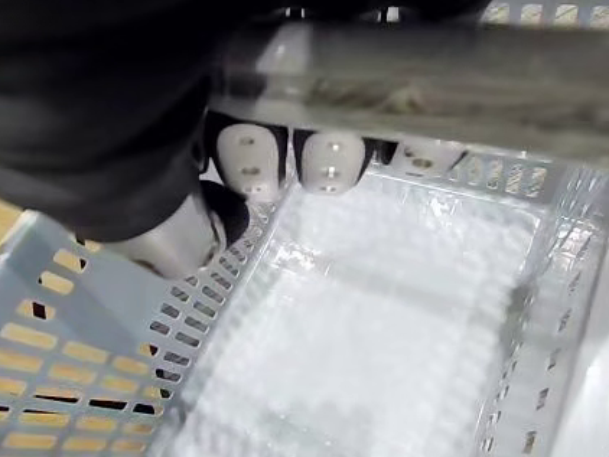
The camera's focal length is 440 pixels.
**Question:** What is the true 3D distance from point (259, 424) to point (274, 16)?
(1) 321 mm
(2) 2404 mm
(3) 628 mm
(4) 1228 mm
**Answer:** (1) 321 mm

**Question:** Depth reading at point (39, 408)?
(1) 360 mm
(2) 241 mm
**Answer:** (2) 241 mm

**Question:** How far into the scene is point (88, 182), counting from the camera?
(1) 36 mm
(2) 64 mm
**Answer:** (2) 64 mm

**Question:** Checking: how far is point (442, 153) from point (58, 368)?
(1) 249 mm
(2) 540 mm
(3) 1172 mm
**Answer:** (1) 249 mm

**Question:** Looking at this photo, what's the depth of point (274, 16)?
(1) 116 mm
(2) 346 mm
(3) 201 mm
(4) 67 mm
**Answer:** (4) 67 mm

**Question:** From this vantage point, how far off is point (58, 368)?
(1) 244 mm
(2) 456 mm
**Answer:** (1) 244 mm

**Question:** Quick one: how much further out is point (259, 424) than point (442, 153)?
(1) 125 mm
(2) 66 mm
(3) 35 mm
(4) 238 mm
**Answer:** (4) 238 mm

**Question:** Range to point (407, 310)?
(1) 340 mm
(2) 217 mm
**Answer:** (1) 340 mm

